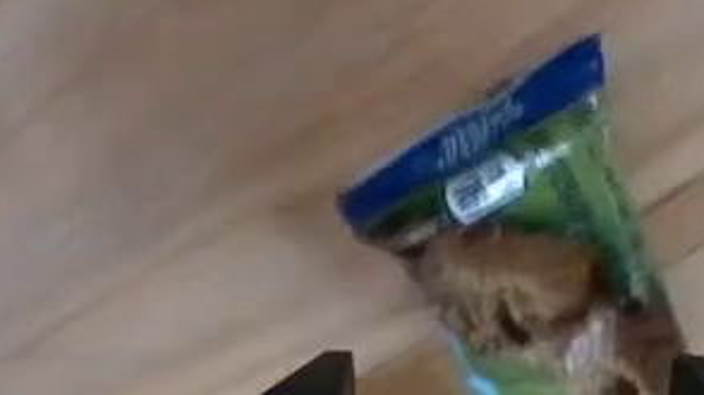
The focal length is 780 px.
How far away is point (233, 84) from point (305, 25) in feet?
0.048

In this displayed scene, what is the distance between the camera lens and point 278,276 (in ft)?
0.449

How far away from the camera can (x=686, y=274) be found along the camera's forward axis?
13.4cm

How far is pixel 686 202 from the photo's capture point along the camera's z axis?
0.128 meters

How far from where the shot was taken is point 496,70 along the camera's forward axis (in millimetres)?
121

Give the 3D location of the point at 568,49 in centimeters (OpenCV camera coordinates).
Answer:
(3.3, -2.2, 11.6)

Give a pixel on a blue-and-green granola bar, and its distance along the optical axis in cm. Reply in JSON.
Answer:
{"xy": [556, 362], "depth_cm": 12.0}

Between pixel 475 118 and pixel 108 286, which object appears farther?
pixel 108 286

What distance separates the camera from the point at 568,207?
0.377 ft

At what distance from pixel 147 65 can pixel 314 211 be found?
34 millimetres

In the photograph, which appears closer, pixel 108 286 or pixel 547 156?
pixel 547 156

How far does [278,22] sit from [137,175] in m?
0.034

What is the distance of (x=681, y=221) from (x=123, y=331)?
0.330ft

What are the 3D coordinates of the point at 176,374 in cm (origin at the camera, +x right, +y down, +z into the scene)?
(-3.2, 3.3, 14.6)

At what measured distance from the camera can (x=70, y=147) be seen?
12.8cm

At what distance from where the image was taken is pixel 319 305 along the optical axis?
0.139 m

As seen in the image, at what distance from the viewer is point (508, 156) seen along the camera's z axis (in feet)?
0.375
